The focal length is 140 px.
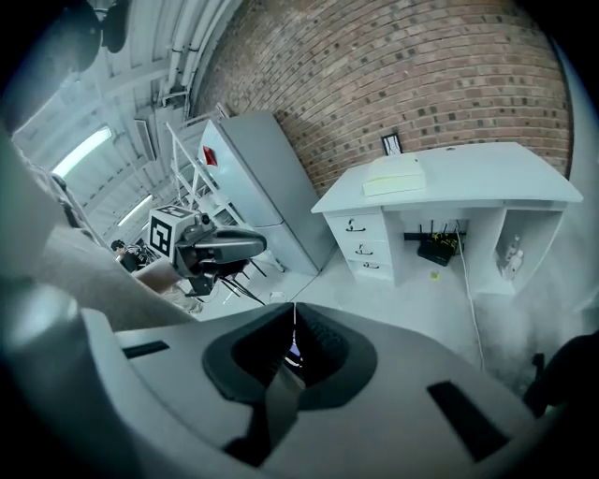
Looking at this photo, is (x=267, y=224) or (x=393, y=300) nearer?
(x=393, y=300)

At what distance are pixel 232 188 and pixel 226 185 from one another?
71 millimetres

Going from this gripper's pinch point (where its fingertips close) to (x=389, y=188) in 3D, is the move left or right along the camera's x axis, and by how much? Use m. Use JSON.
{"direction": "right", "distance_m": 0.369}

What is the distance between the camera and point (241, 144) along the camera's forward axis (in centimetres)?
81.6

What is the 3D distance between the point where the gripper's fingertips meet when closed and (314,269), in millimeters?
1258

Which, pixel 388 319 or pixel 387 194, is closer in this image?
pixel 387 194

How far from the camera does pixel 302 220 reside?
1.206m

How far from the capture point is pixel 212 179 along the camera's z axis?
1.180m

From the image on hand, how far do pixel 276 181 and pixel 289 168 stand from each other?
7.61 inches

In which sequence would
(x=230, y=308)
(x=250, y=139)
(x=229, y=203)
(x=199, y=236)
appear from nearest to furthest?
(x=199, y=236), (x=250, y=139), (x=229, y=203), (x=230, y=308)

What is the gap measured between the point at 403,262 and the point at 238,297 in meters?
1.924

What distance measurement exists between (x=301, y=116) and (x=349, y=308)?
5.006 ft

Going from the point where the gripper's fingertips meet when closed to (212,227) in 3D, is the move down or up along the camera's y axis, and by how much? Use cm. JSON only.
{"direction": "up", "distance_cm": 6.9}

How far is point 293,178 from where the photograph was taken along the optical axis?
113.3cm

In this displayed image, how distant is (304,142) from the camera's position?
1096mm

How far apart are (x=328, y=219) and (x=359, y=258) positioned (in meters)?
0.348

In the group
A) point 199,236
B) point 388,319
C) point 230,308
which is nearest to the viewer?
point 199,236

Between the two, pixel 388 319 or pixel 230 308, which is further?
pixel 230 308

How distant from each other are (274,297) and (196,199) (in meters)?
1.787

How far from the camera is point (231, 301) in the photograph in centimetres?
175.3

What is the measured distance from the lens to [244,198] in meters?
1.075

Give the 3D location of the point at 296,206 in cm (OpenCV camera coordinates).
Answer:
(-1.6, -24.8, 115.3)

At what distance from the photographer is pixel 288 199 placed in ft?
3.612

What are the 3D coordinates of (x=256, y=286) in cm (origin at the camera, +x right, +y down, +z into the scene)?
(-53.0, 64.7, 173.2)

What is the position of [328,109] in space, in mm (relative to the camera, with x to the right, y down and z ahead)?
(218, -896, 799)

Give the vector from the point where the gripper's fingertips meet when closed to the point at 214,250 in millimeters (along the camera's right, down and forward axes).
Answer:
(-113, -33, 82)

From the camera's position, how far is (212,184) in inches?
45.85
